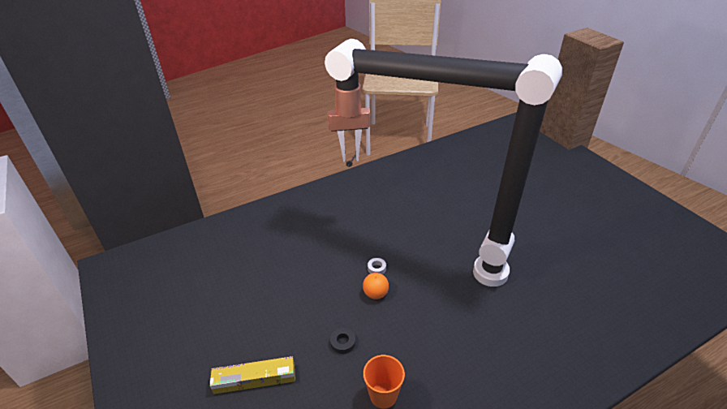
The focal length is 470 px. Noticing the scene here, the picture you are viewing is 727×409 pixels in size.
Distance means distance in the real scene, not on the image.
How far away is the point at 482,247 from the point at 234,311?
705mm

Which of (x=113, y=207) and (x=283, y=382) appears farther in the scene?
(x=113, y=207)

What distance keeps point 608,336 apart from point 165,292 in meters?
1.22

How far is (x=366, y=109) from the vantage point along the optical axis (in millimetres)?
1299

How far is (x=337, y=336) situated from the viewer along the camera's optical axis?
1.22 m

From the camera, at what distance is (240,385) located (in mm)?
1120

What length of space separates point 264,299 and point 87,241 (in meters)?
1.64

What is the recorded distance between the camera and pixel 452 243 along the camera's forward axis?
4.897 feet

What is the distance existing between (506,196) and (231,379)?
79.2 cm

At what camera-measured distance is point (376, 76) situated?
285.6 cm

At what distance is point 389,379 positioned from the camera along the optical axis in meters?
1.12

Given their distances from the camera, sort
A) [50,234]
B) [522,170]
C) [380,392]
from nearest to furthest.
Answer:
[380,392], [522,170], [50,234]

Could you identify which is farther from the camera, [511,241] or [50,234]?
[50,234]

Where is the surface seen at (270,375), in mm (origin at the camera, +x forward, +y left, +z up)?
(1117, 219, -403)

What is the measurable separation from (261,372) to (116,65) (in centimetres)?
117.8

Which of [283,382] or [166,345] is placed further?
[166,345]

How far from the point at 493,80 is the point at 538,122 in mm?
135

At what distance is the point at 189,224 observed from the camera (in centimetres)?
158.2

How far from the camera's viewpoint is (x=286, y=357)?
1.15 m

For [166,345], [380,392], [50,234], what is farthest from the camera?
[50,234]

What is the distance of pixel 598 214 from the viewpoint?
1.58 meters

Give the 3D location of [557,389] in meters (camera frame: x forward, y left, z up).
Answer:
(1.119, -0.460, -0.437)

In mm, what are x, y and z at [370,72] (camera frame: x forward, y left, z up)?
(1152, -17, 321)
